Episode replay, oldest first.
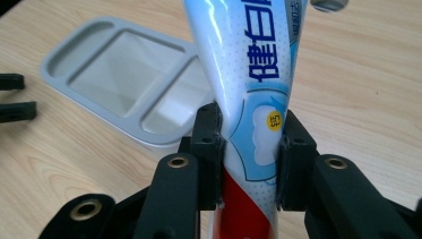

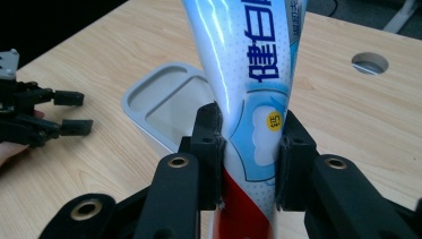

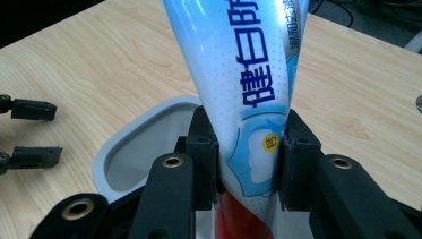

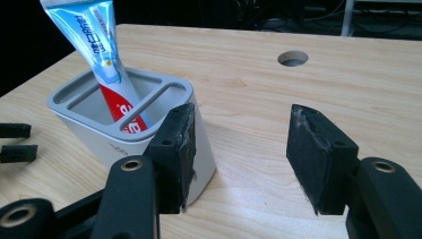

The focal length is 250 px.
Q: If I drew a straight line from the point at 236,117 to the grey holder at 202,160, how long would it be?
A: Estimated: 10.9 cm.
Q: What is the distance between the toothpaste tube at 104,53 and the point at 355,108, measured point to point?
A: Close to 29.0 cm.
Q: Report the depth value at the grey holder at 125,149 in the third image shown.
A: It's 14.2 cm away.
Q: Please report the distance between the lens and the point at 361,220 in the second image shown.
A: Roughly 5.1 cm from the viewpoint.
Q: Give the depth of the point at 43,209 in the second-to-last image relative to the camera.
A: It's roughly 23.7 cm from the lens.
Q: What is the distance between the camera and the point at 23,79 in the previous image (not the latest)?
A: The depth is 35.1 cm.
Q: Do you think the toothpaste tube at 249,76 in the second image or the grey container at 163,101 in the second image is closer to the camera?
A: Looks like the toothpaste tube.
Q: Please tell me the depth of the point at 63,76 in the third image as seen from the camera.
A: 34.9 cm.
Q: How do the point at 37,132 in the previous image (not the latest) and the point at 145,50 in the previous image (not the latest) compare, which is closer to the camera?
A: The point at 37,132 in the previous image (not the latest) is nearer.
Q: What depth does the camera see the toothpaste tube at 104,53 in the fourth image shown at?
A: Around 22.0 cm.
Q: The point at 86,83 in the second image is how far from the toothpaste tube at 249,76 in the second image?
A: It comes to 42.8 cm.
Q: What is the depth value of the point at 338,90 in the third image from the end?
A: It's about 33.1 cm away.
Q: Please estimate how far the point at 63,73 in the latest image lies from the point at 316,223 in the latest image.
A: It comes to 57.3 cm.
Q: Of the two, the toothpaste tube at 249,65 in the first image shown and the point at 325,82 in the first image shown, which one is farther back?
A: That's the point at 325,82 in the first image shown.
